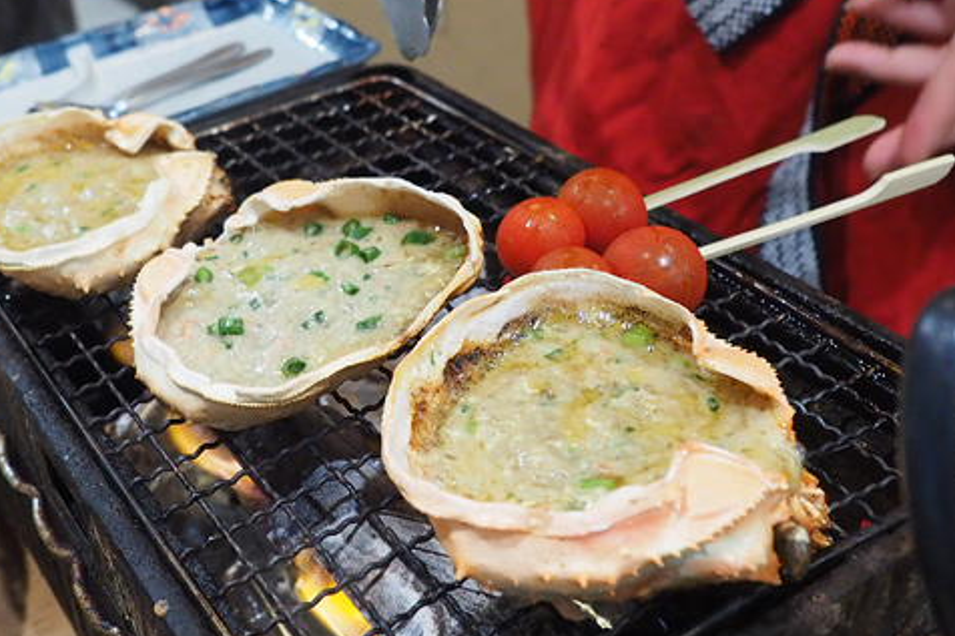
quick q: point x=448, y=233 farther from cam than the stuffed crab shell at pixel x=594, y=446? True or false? true
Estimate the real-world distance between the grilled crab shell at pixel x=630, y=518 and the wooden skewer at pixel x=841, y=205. 15.1 centimeters
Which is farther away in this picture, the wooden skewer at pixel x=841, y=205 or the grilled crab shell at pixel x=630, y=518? the wooden skewer
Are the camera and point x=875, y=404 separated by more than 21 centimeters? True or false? true
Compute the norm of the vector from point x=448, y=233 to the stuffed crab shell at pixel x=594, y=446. 12.0 centimeters
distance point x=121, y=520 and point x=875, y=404 21.7 centimeters
